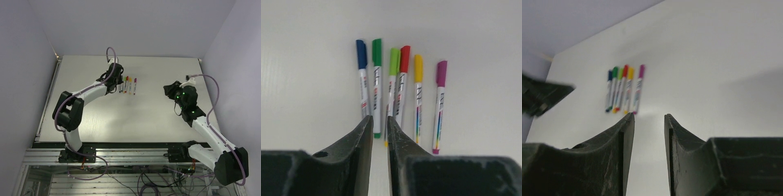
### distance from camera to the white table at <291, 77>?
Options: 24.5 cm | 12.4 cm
24.5 cm

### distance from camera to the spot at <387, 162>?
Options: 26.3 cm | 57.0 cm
26.3 cm

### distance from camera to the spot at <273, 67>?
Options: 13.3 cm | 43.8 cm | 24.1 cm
24.1 cm

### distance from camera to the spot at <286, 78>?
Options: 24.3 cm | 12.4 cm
24.3 cm

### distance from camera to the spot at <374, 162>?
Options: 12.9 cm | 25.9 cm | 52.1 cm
25.9 cm

